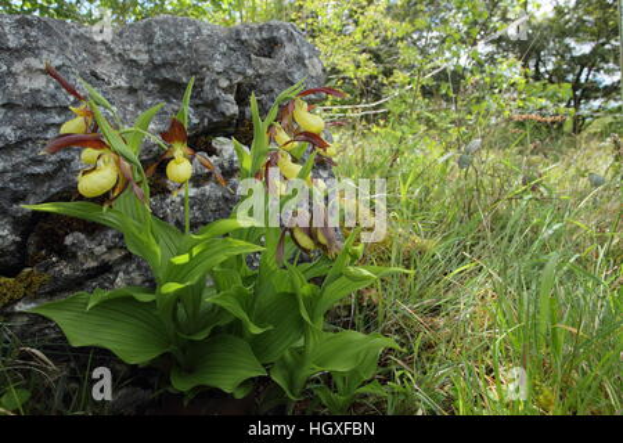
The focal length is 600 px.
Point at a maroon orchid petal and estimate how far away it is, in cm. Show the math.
Location: (75, 143)
Edges: (46, 146), (103, 140)
Size in pixels = √((103 − 46)² + (146 − 140)²) = 57 px
Actual size ≈ 5.1 cm
Distance from the camera = focal length × actual size ÷ size in pixels = 600 × 5.1 ÷ 57 = 53.7 cm
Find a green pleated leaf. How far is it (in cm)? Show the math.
Location: (111, 326)
Edges: (32, 309), (169, 342)
Size in pixels = √((169 − 32)² + (342 − 309)²) = 141 px
Actual size ≈ 14.2 cm
Distance from the camera = focal length × actual size ÷ size in pixels = 600 × 14.2 ÷ 141 = 60.4 cm
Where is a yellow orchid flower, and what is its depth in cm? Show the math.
Location: (98, 177)
Edges: (82, 194), (115, 162)
Size in pixels = √((115 − 82)² + (194 − 162)²) = 46 px
Actual size ≈ 4.1 cm
Distance from the camera = focal length × actual size ÷ size in pixels = 600 × 4.1 ÷ 46 = 53.5 cm
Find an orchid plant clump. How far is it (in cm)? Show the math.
Location: (212, 263)
Edges: (49, 72), (381, 391)
Size in pixels = √((381 − 49)² + (391 − 72)²) = 460 px
Actual size ≈ 46.9 cm
Distance from the camera = focal length × actual size ÷ size in pixels = 600 × 46.9 ÷ 460 = 61.2 cm
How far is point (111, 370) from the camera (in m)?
0.685
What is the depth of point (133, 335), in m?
0.615
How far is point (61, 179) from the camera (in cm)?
68.8
